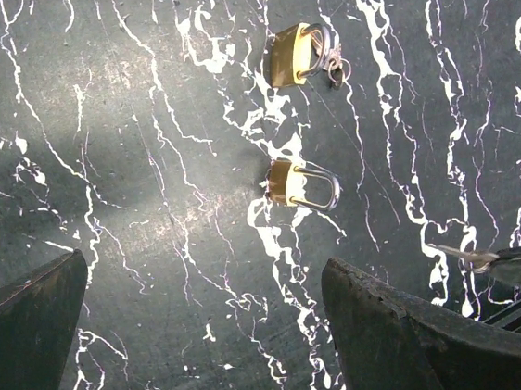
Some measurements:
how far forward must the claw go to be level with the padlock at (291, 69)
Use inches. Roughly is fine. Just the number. 6
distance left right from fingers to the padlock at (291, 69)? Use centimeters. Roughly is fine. 6 to the right
